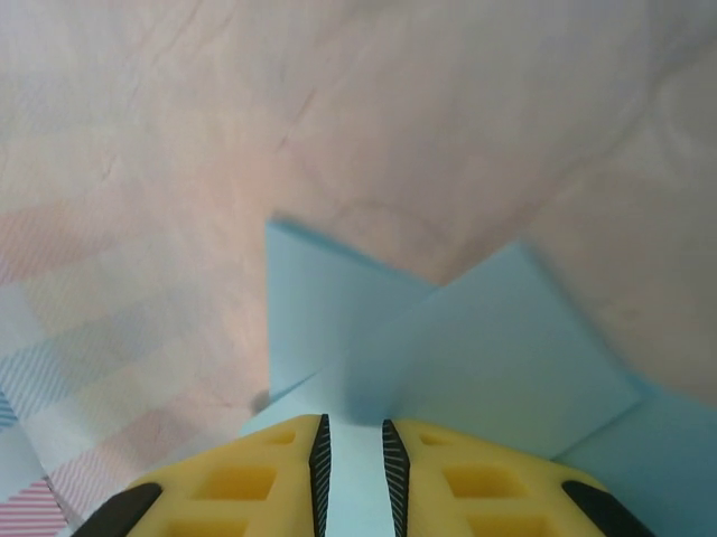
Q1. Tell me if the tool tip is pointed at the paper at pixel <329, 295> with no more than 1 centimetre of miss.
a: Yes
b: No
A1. b

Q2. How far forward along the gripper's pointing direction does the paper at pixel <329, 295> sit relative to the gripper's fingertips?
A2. 1.1 centimetres.

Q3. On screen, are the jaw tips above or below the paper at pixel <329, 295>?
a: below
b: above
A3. a

